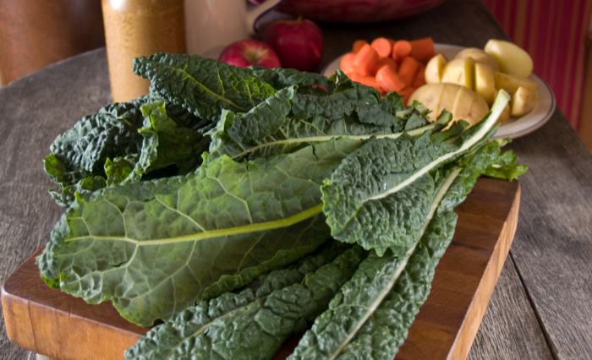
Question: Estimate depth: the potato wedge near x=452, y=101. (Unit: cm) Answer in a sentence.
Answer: The z-distance from the camera to the potato wedge near x=452, y=101 is 102.9 cm.

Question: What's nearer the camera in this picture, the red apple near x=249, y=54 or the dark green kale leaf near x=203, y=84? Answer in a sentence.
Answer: Of the red apple near x=249, y=54 and the dark green kale leaf near x=203, y=84, nearest the camera position is the dark green kale leaf.

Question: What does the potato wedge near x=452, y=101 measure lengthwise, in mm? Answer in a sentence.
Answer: The actual length of the potato wedge near x=452, y=101 is close to 86 mm.

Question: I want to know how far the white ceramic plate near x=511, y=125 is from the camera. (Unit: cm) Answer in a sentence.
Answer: From the lens, the white ceramic plate near x=511, y=125 is about 106.4 cm away.

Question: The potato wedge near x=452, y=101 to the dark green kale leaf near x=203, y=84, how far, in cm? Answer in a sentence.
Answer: The dark green kale leaf near x=203, y=84 lies at a distance from the potato wedge near x=452, y=101 of about 33.9 cm.

